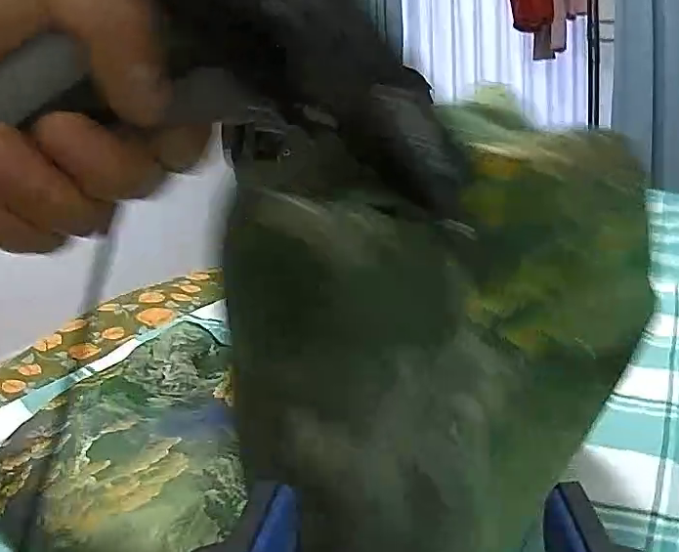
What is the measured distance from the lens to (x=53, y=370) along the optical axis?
0.619m

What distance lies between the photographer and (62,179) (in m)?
0.180

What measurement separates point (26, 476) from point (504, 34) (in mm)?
3395

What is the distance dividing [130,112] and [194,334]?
38.5cm

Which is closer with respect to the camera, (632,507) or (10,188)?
(10,188)

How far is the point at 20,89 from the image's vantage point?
0.165 meters

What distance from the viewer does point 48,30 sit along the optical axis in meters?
0.168

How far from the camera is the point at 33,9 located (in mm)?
163

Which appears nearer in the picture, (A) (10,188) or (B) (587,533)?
(B) (587,533)

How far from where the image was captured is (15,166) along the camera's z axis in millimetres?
170

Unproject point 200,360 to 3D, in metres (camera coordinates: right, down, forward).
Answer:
(-0.116, 0.068, 0.490)

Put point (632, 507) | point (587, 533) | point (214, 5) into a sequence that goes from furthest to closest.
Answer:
point (632, 507) → point (214, 5) → point (587, 533)

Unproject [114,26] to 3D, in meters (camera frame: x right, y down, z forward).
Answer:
(-0.068, -0.074, 0.160)

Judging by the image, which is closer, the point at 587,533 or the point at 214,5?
the point at 587,533

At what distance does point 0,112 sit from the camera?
16.5 cm

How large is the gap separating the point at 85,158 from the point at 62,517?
0.211 m

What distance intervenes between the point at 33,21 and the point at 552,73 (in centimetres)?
333.4

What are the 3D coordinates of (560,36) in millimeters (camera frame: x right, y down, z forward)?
(1153, -1329, 2958)

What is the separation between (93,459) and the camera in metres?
0.325

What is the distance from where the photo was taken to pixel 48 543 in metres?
0.284

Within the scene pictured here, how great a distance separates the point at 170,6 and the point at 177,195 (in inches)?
99.16

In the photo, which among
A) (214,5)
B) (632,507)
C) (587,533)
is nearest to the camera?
(587,533)

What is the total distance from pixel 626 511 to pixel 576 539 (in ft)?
0.986
